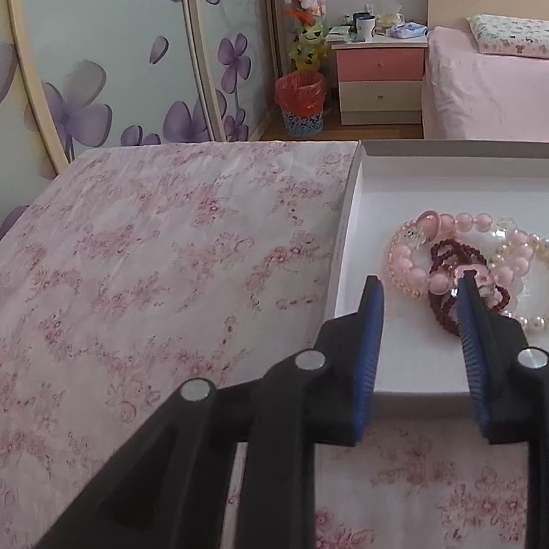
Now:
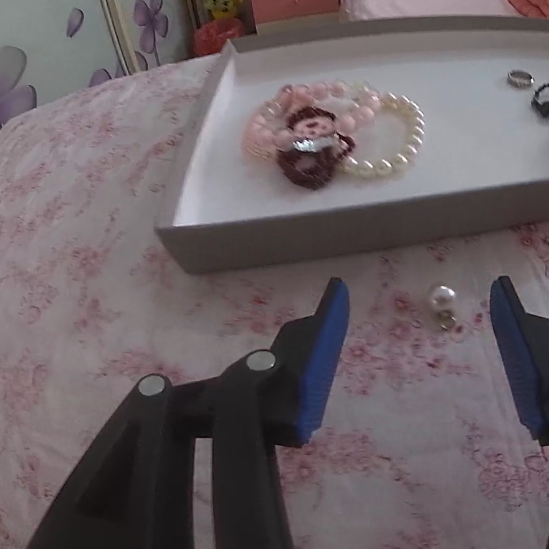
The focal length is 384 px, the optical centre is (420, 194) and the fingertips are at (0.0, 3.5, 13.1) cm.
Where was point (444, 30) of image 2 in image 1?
out of view
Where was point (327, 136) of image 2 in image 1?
[485, 287]
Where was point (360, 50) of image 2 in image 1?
[493, 170]
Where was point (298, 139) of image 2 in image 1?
[455, 286]
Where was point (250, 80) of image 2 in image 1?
[377, 186]
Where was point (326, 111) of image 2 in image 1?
[473, 248]
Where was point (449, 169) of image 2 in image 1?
out of view
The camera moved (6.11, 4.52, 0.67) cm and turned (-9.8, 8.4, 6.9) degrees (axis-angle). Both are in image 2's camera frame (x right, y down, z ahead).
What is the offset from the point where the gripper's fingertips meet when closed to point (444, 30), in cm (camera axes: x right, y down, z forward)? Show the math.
Match in image 1: out of view, so can't triangulate
Depth: about 32.0 cm
Right of the camera: about 2.2 cm
Down from the camera: about -14.6 cm
From the fingertips = (right, down, depth) - fingertips = (2.2, -14.6, 32.0) - (0.0, 3.5, 13.1) = (2.2, -18.1, 18.9) cm
Between the fingers? no
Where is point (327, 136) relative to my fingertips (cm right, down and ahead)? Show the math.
Match in image 1: (485, 287)
Lens distortion: small
Corrected for the turn = (485, 287) rotated by (9.8, -8.4, -6.9) degrees = (434, 214)
Shift in x = 434 - 327 = 107 px
Pixels from centre = 434 - 420 = 14 px
Depth = (focal length * move right - pixels from centre * move ahead) / shift = (384 * 6.11 - 14 * 0.67) / 107 = (2346.24 - 9.38) / 107 = 2336.86 / 107 = 21.8 cm
Right of the camera: about -5.5 cm
Down from the camera: about -3.4 cm
From the fingertips = (right, down, depth) - fingertips = (-5.5, -3.4, 21.8) - (0.0, 3.5, 13.1) = (-5.5, -6.9, 8.7) cm
Between the fingers? no
